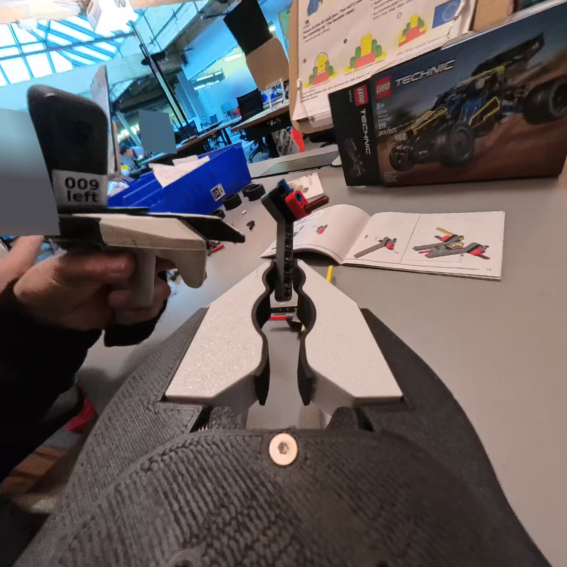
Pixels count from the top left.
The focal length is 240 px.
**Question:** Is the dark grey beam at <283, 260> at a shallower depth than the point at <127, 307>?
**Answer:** Yep

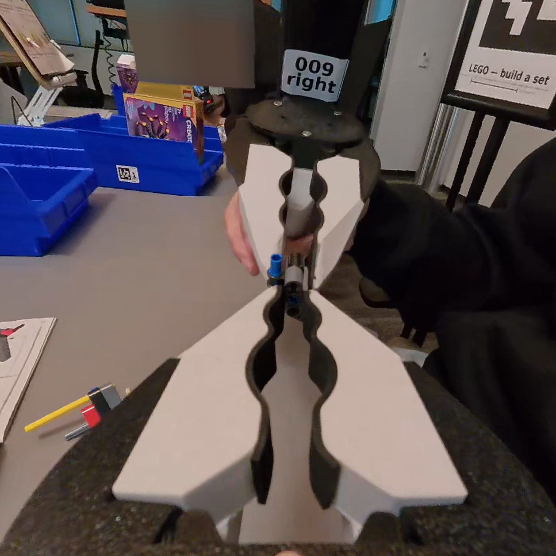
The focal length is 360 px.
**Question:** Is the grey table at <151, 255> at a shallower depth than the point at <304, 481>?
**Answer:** Nope

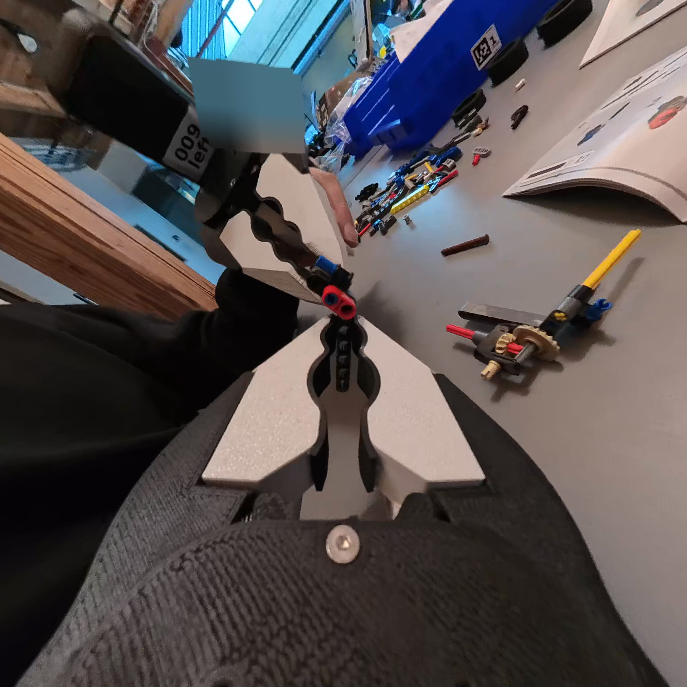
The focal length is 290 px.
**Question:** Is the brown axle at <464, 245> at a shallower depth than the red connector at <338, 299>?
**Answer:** Nope

